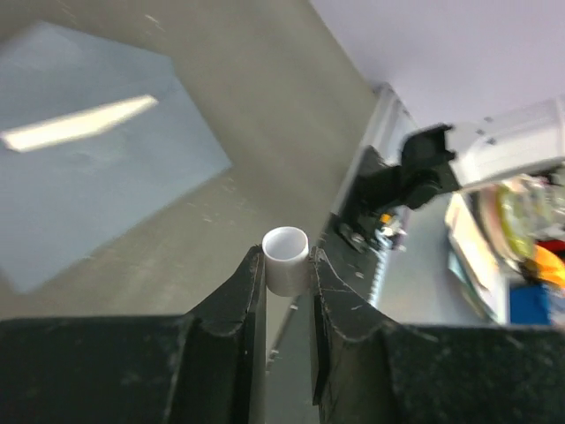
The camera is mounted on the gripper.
Seen from the camera, point (223,66) lies at a depth of 41.0 cm.
Seen from the camera, point (504,321) lies at a depth of 77.7 cm.
Seen from the camera, point (282,33) lies at a depth of 51.4 cm.
Seen from the camera, point (468,177) lies at a depth of 41.1 cm.
Seen from the camera, point (187,255) lies at a depth of 31.4 cm.
Seen from the camera, point (490,243) lies at a depth of 85.4 cm.
The depth of point (230,208) is 36.1 cm.
Between point (230,208) and point (468,177), the distance is 28.3 cm.
